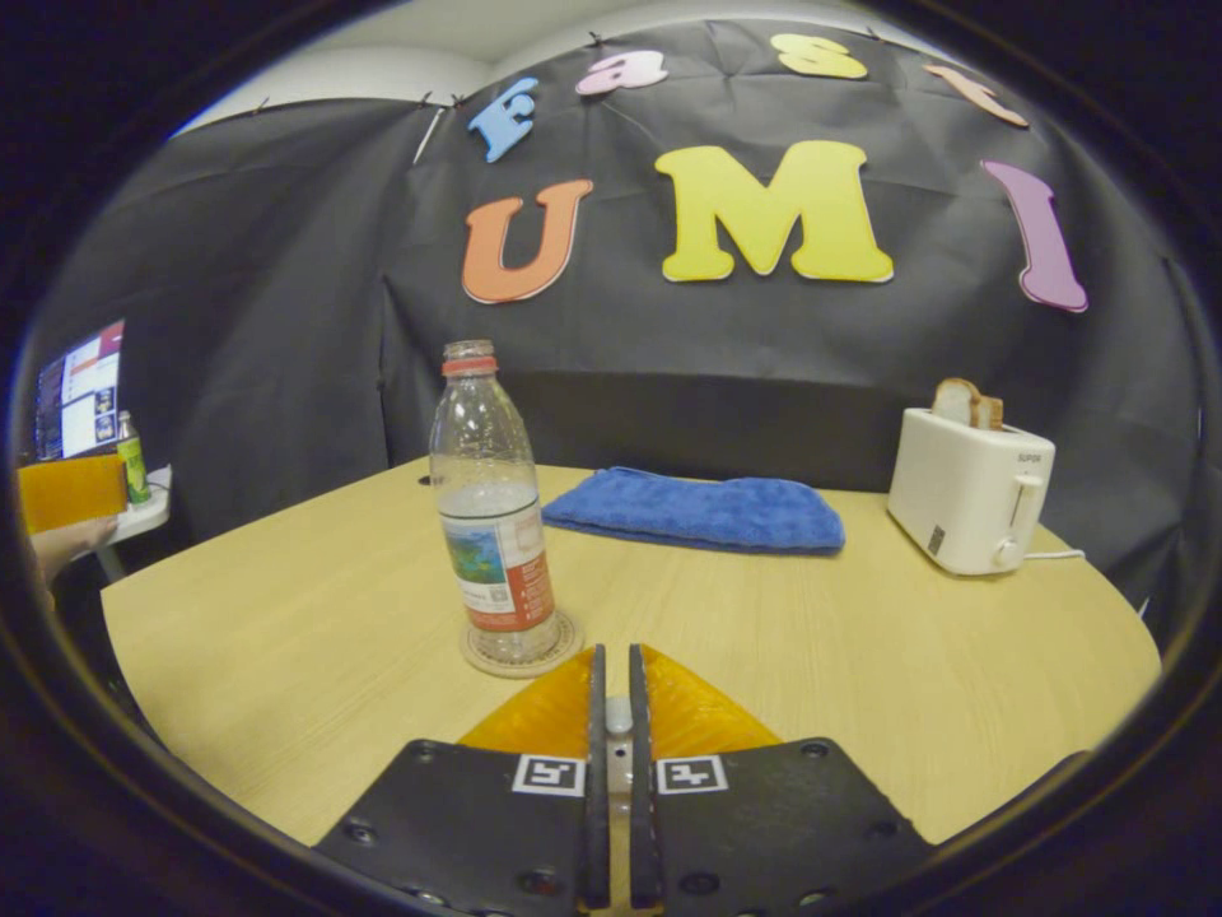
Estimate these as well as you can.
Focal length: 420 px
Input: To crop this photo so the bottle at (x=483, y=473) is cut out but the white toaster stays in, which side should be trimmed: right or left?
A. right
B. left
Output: B
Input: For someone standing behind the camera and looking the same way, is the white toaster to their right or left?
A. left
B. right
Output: B
